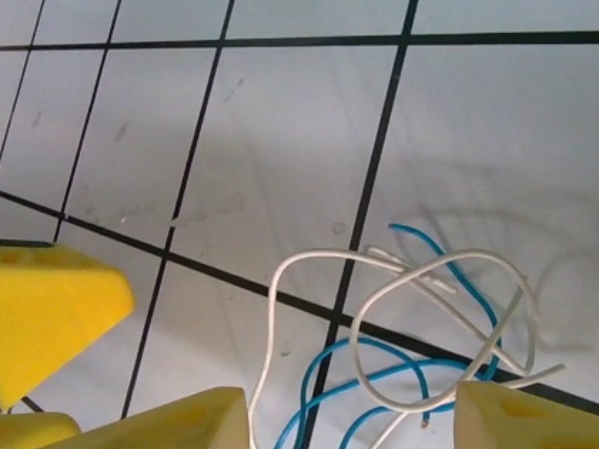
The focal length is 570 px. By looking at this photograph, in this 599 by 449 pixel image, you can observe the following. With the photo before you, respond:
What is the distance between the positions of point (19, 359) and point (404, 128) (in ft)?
0.49

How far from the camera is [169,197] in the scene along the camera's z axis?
0.871ft

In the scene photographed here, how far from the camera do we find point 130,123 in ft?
0.97

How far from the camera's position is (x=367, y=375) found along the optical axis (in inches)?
7.22

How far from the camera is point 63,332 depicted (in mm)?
194

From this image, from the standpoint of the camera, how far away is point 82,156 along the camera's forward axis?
0.32 metres

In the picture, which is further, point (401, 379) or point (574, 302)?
point (401, 379)

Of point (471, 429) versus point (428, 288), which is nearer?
point (471, 429)

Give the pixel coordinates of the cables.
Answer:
(411, 329)

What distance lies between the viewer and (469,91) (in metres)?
0.17

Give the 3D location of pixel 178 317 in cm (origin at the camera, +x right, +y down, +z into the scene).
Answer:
(-5.1, 4.0, 24.7)

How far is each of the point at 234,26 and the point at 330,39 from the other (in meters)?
0.06

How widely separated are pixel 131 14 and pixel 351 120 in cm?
17.4

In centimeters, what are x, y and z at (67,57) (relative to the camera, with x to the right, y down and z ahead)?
(-14.3, -10.3, 35.4)

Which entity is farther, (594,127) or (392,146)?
(392,146)

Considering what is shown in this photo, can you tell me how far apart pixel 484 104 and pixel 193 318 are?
145 millimetres

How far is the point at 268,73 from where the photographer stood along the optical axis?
0.774 ft

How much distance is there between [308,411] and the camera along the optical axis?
196 millimetres
